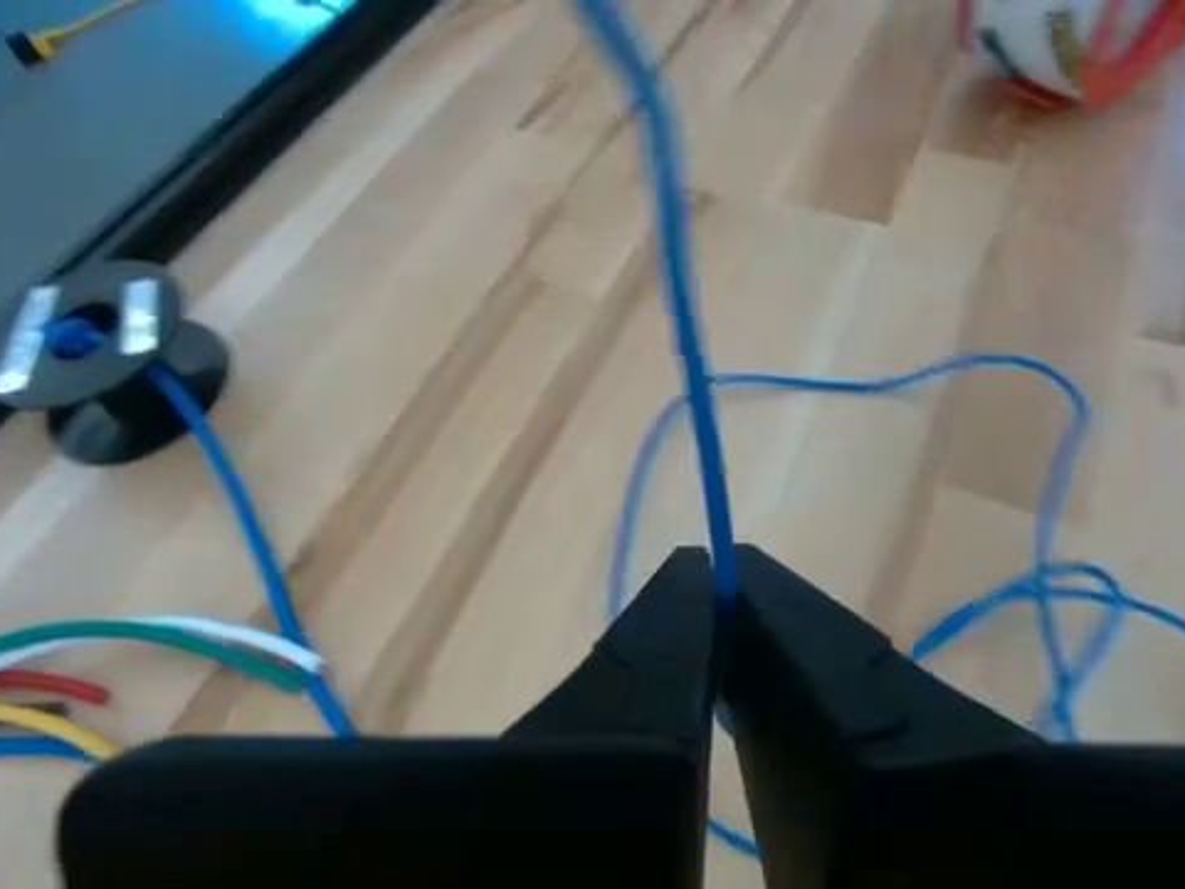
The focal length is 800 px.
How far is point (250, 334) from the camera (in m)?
0.31
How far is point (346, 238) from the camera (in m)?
0.34
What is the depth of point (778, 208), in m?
0.32
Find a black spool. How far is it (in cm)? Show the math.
Location: (114, 421)
Opposite edges: (33, 288), (179, 435)
Span in pixels = sqrt((179 - 33)**2 + (435 - 288)**2) = 207 px
Physical span ~ 7.4 cm
Distance = focal length * physical span / span in pixels = 800 * 7.4 / 207 = 28.6 cm
